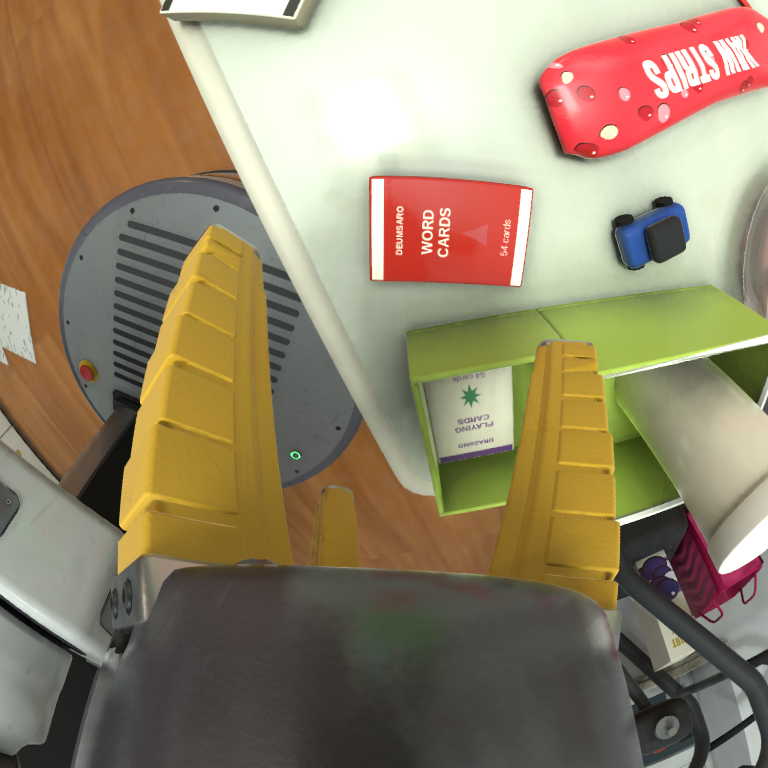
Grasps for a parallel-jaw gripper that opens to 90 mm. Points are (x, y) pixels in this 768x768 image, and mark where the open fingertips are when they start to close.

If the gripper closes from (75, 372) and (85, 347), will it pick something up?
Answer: No

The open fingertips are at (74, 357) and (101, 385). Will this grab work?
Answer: Yes

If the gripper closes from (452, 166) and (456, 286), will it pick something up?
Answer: Yes

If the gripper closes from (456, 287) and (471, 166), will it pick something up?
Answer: Yes

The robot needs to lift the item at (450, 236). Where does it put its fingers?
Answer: [[444, 291], [451, 160]]

